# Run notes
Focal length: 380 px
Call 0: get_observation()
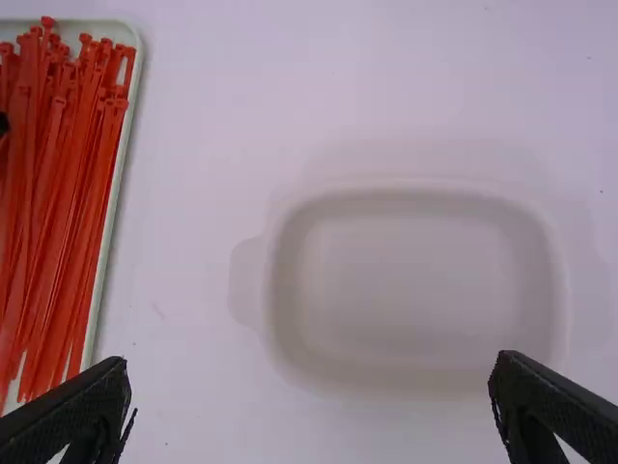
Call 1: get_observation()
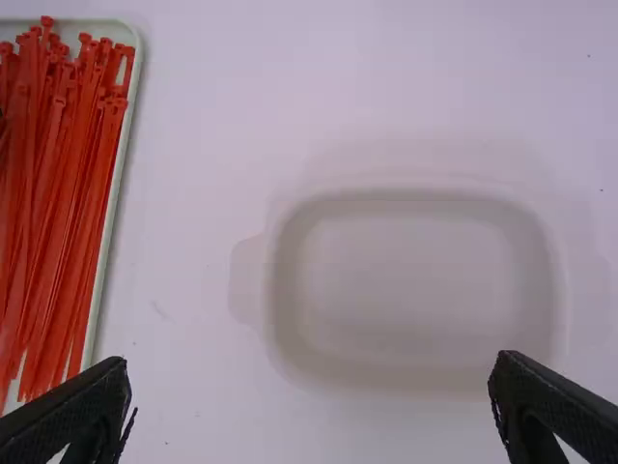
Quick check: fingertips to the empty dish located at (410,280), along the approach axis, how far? 17.0 cm
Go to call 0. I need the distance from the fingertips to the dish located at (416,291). 20.2 cm
